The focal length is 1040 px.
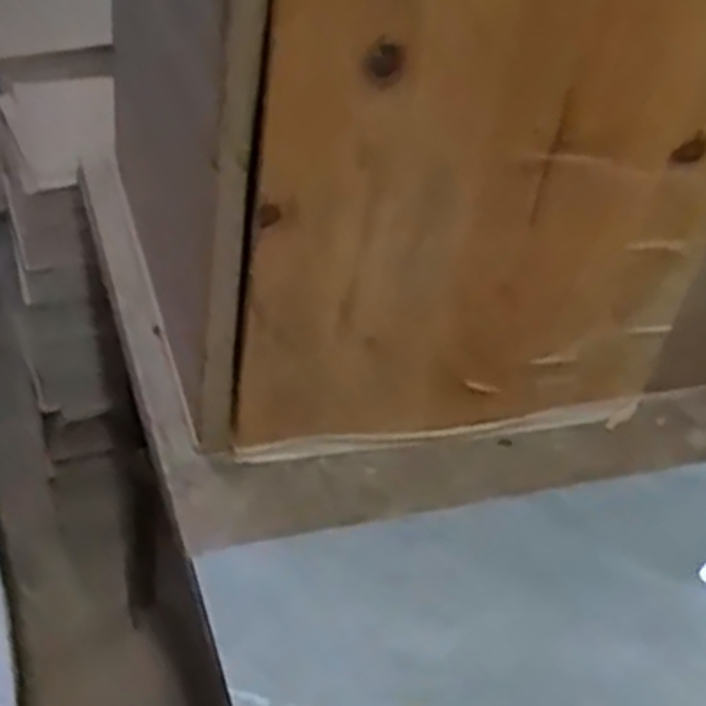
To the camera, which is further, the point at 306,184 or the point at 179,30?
the point at 179,30

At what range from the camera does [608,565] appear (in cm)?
61.8

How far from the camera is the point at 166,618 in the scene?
49.43 inches

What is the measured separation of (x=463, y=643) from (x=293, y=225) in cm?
24.7

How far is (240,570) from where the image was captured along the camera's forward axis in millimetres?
591

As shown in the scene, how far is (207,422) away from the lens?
652 millimetres

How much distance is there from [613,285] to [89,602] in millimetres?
915

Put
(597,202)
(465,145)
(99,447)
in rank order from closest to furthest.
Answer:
(465,145), (597,202), (99,447)

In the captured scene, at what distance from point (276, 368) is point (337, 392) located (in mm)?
47

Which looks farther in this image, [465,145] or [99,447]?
[99,447]

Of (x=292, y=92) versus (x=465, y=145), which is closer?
(x=292, y=92)

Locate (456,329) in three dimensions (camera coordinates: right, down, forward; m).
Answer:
(0.061, -0.014, 0.643)

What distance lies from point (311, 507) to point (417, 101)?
0.28 metres

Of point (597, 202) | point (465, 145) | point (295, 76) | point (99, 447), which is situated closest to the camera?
point (295, 76)

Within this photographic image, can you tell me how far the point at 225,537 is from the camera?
24.51 inches

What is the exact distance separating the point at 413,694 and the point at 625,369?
26.9 centimetres

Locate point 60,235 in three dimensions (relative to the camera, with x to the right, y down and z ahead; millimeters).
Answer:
(-286, -114, 1001)

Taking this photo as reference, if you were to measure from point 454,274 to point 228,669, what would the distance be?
0.840 feet

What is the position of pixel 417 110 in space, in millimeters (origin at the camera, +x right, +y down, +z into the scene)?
(31, -120, 524)

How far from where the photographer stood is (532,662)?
0.57 metres

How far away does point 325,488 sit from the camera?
681 millimetres

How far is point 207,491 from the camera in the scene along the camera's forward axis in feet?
2.05

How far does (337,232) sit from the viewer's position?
56.3cm
